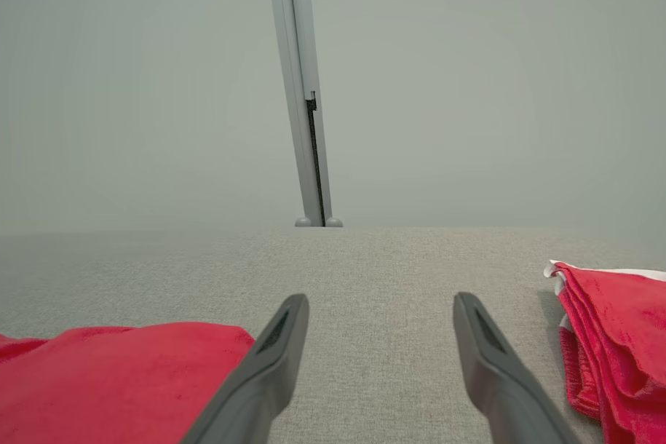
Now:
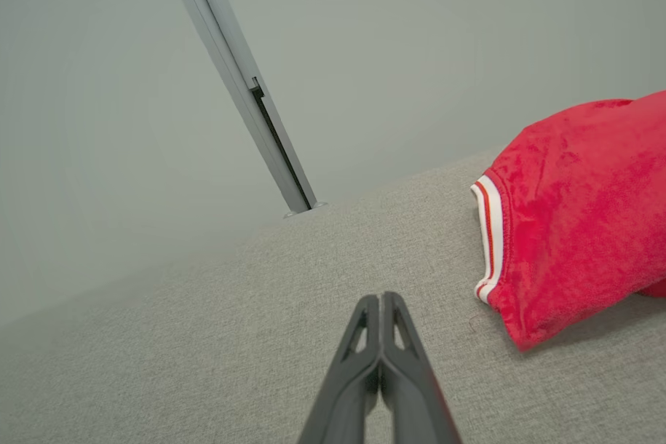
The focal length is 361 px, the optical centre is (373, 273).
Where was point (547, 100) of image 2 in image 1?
[567, 197]
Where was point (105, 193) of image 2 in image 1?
[141, 145]
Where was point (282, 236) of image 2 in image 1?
[288, 245]
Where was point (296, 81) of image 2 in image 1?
[349, 106]
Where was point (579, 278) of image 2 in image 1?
hidden
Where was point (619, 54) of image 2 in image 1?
[643, 178]
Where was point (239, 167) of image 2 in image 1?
[271, 163]
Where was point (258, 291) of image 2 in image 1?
[249, 290]
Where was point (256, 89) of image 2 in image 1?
[311, 101]
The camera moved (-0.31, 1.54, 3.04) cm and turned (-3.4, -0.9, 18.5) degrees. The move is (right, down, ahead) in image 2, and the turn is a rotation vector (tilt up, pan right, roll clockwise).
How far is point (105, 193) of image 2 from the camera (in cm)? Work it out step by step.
Same point in image 1: (141, 145)
Lens distortion: small
Without the rotation = (141, 145) rotated by (3.4, 0.9, -18.5) degrees = (113, 203)
Parallax in y = 203 - 193 = 10 px
Pixels from centre = 203 - 273 = -70 px
Depth = (focal length * move down - pixels from centre * move ahead) / parallax = (361 * 1.54 - (-70) * 3.04) / 10 = (555.94 - (-212.8)) / 10 = 768.74 / 10 = 76.9 cm
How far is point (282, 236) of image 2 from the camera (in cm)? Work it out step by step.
Same point in image 1: (288, 245)
Lens distortion: small
Without the rotation = (288, 245) rotated by (3.4, 0.9, -18.5) degrees = (286, 251)
Parallax in y = 251 - 236 = 15 px
Pixels from centre = 251 - 273 = -22 px
Depth = (focal length * move down - pixels from centre * move ahead) / parallax = (361 * 1.54 - (-22) * 3.04) / 15 = (555.94 - (-66.88)) / 15 = 622.82 / 15 = 41.5 cm
